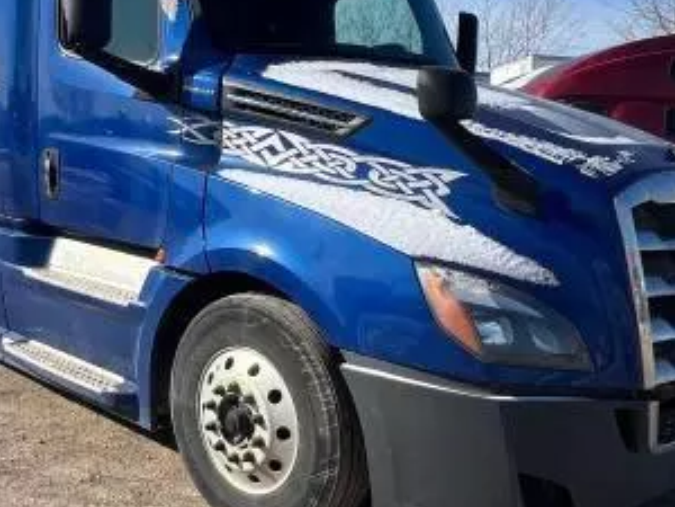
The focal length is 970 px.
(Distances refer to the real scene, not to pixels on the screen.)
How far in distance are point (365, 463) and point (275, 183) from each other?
107 centimetres

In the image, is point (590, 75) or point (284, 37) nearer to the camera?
point (284, 37)

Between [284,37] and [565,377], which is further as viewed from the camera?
[284,37]

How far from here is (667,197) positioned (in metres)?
3.60

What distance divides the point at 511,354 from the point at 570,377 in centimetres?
21

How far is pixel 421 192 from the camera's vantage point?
3.38 m

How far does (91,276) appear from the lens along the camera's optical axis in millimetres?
4496

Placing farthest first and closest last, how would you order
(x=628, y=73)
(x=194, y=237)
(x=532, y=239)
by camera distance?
(x=628, y=73), (x=194, y=237), (x=532, y=239)

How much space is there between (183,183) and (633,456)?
1990 millimetres

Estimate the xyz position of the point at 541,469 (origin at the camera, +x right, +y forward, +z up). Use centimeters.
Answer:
(66, 331, -71)

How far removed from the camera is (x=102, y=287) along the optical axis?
4.39m

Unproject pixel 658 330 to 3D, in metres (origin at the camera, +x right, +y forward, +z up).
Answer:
(1.11, 3.48, -0.26)

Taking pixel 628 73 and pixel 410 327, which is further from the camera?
pixel 628 73

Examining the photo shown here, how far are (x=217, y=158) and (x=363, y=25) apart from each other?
1291mm

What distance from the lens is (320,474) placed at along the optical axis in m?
3.55

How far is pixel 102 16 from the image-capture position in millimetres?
3930

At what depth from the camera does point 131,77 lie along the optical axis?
4122mm

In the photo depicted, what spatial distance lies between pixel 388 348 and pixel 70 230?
2.04 metres

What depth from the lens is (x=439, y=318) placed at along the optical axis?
10.6ft

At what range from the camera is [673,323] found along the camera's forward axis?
11.9ft

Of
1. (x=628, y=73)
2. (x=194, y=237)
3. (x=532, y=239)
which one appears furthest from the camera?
(x=628, y=73)

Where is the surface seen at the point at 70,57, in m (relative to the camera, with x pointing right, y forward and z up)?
(-1.27, 4.47, 0.93)

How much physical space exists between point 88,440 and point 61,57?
1894 mm
